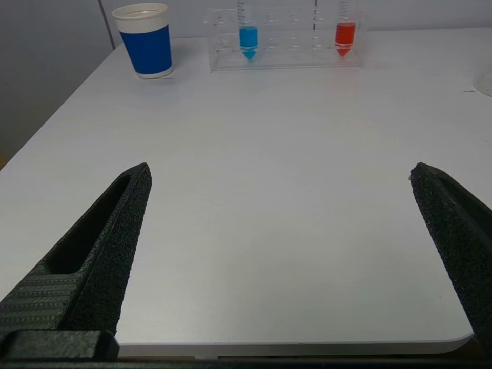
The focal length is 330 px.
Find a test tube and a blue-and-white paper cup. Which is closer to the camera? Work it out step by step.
Test tube: at (247, 28), depth ≈ 50.2 cm
Blue-and-white paper cup: at (142, 19), depth ≈ 45.6 cm
Compare the depths: 45.6 < 50.2
Closer: blue-and-white paper cup
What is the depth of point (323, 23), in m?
0.647
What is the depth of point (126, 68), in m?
0.560
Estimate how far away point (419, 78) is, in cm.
48.7
